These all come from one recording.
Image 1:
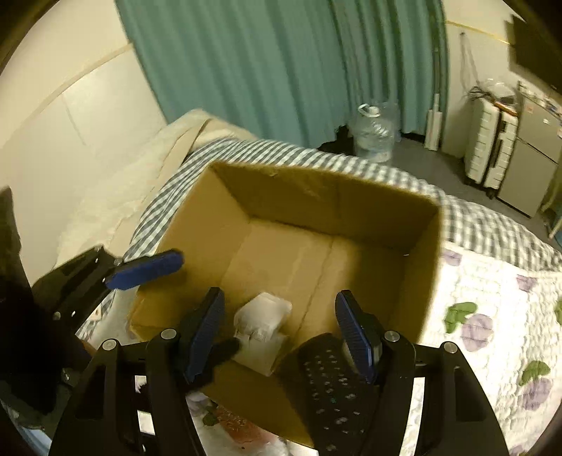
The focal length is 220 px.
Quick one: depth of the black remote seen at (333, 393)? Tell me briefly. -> It's 0.115 m away.
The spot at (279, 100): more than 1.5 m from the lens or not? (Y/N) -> N.
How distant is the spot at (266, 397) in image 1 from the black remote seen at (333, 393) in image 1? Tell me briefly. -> They're about 0.055 m apart.
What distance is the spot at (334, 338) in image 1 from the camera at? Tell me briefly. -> That's 0.188 m.
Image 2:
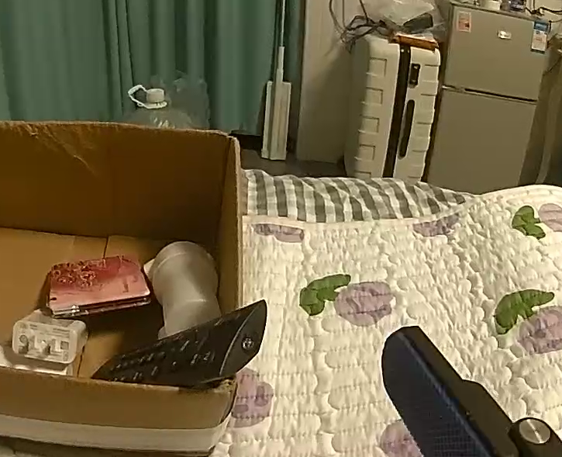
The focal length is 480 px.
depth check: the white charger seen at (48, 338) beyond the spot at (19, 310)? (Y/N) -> N.
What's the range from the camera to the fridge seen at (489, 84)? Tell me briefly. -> 1.526 m, roughly.
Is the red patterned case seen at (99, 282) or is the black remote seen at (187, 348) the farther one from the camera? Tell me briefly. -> I think the red patterned case.
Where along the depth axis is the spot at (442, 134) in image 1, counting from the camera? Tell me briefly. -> The depth is 1.280 m.
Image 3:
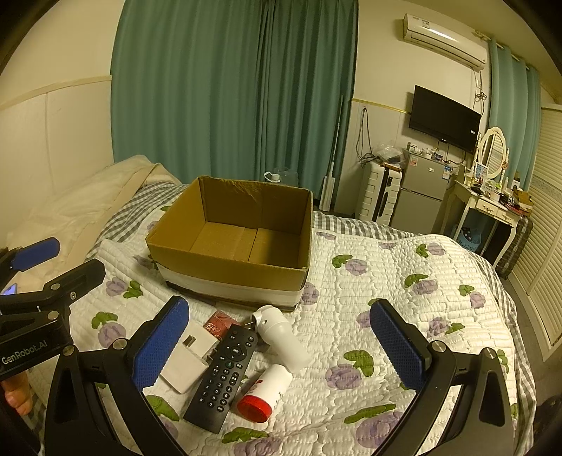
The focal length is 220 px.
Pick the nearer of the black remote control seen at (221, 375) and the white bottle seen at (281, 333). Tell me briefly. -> The nearer one is the black remote control.
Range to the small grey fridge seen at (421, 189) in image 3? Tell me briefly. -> Roughly 1.408 m from the viewpoint.
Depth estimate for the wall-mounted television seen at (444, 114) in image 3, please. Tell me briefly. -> Close to 1.261 m.
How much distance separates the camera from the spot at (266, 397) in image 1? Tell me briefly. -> The depth is 0.136 m.
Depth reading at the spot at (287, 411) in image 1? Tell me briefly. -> It's roughly 0.119 m from the lens.
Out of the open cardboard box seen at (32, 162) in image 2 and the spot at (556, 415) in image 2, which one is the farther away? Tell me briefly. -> The open cardboard box seen at (32, 162) in image 2 is the farther one.
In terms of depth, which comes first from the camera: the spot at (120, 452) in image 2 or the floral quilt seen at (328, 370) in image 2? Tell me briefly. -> I'd say the spot at (120, 452) in image 2.
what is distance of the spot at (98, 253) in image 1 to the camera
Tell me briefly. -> I'd say 0.120 m.
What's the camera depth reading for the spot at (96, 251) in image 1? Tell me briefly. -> Roughly 0.122 m from the viewpoint.
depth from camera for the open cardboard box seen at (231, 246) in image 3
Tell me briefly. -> About 0.402 m from the camera.
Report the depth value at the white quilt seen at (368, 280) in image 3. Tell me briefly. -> Approximately 0.356 m.
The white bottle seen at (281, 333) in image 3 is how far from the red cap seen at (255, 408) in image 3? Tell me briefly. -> 0.104 m
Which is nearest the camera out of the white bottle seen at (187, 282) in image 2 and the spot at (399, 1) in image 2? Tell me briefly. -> The closer one is the white bottle seen at (187, 282) in image 2.
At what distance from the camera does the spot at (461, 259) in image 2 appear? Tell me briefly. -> I'd estimate 0.382 m.
